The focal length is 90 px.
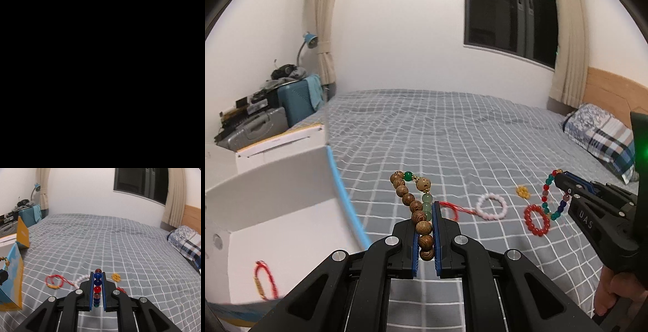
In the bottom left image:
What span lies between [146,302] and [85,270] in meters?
0.287

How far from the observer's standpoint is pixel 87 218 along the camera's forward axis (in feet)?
3.312

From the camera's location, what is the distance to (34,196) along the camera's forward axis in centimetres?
90.5

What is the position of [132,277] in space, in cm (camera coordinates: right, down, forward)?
(12.8, 10.7, 31.8)

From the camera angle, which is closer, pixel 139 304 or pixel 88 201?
pixel 139 304

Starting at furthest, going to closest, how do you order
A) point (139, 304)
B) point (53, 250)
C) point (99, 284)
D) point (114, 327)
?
point (53, 250)
point (114, 327)
point (99, 284)
point (139, 304)

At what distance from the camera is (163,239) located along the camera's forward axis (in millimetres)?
796

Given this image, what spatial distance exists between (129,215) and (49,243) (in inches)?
39.83

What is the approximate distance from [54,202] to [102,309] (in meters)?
1.397

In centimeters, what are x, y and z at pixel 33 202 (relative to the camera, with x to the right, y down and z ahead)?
(-91.7, -65.9, 80.4)

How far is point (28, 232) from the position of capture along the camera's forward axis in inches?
16.37

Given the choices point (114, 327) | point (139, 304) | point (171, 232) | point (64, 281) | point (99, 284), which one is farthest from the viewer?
point (171, 232)

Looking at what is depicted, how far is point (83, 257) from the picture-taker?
40.8 cm

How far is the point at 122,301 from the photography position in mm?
64

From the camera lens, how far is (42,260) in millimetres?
341

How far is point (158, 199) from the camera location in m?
0.934

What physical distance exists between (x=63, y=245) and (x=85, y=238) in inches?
7.86

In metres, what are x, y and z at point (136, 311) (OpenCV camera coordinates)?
(0.034, 0.056, 0.061)

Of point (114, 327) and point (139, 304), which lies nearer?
point (139, 304)

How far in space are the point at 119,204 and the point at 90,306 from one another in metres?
1.179

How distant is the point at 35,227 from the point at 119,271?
0.949 metres

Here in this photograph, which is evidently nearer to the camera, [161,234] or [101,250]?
[101,250]

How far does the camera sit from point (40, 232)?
66.7 cm
